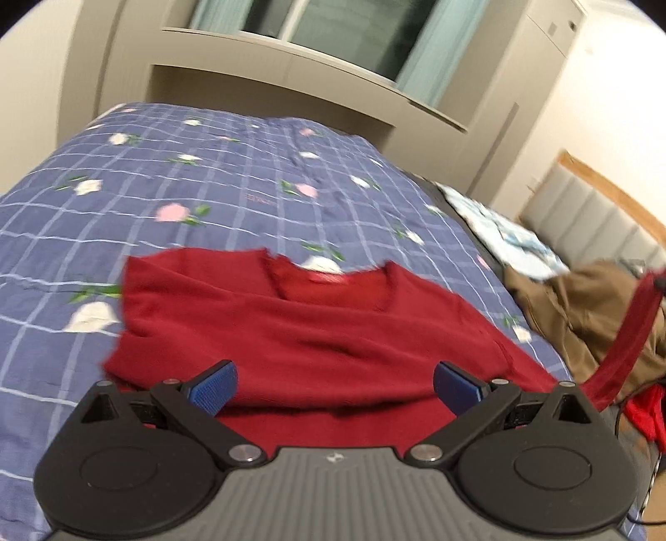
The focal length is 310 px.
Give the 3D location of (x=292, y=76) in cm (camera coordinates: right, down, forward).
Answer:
(-22.3, -105.3, 128.0)

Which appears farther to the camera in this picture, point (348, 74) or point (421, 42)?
point (421, 42)

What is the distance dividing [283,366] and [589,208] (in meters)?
1.723

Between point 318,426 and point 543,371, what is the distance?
36.6 cm

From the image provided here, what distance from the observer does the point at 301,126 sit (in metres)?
0.968

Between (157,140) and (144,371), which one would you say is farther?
(157,140)

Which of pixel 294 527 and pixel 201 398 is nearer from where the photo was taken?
pixel 294 527

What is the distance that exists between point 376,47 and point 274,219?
7.426ft

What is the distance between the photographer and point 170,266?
0.271 m

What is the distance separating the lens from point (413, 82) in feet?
5.911

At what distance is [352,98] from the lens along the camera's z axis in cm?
143.1

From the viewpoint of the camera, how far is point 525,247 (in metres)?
1.068

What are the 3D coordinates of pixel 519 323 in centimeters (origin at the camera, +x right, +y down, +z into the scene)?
(33.6, 6.8, 49.7)

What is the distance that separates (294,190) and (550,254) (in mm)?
1113

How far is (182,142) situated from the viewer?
0.593m

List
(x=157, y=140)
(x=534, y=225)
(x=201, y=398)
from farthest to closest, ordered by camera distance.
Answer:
(x=534, y=225), (x=157, y=140), (x=201, y=398)

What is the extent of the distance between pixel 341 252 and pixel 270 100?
55.20 inches

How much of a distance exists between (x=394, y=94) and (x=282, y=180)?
1.270 m

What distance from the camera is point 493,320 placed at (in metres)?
0.473

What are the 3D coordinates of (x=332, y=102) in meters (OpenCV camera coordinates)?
(-0.024, -0.973, 1.428)

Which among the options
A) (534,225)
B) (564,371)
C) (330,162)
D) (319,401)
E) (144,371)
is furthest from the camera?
(534,225)

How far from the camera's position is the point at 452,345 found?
0.332 metres

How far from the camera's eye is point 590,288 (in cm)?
65.8
